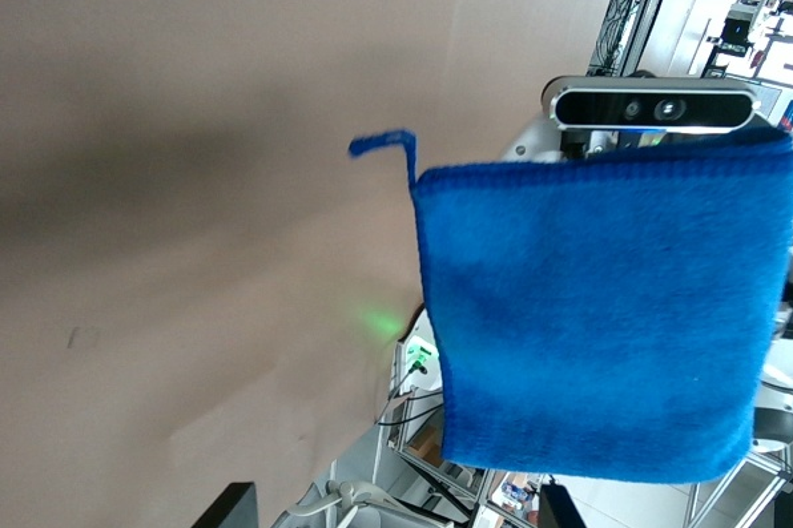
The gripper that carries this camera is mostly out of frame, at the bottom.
1. The towel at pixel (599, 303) — left of the gripper or not?
No
2. Is the towel beyond where the jaws end up after a 2 cm advance along their pointing direction?
Yes
